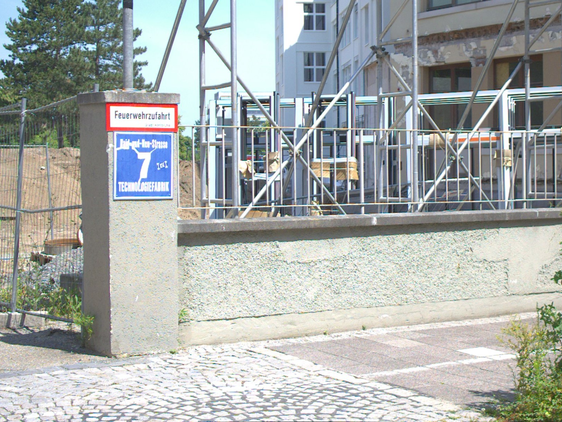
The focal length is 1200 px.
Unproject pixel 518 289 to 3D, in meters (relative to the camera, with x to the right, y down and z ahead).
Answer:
(2.21, 0.73, 11.18)

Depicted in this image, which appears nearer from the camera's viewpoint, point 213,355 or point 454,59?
point 213,355

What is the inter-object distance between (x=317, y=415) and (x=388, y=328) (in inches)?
124

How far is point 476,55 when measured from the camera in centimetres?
3548

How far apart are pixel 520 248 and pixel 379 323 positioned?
1.74 m

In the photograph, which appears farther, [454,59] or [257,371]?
[454,59]

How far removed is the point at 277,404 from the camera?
764 centimetres

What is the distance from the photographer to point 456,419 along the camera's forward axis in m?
7.29

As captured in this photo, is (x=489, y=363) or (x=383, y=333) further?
(x=383, y=333)

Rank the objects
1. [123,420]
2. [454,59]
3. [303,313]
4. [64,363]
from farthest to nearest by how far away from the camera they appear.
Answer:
[454,59] > [303,313] > [64,363] > [123,420]

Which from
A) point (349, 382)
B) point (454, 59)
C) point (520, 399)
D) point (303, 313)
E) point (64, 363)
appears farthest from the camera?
point (454, 59)

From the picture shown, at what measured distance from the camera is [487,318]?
36.1 ft

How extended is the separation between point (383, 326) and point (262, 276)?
4.35ft

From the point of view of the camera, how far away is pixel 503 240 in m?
11.1

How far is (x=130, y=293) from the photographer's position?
8.94 metres

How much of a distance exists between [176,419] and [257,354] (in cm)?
215

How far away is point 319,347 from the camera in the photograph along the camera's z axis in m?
9.66

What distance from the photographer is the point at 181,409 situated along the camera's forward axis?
24.4 feet

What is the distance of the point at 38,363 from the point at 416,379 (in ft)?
9.10

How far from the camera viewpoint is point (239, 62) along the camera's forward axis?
33.1 feet

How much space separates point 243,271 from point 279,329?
58 cm

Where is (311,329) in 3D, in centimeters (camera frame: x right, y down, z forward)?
(25, 97, 996)

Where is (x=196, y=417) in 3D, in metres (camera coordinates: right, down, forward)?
(-0.50, 1.23, 7.20)
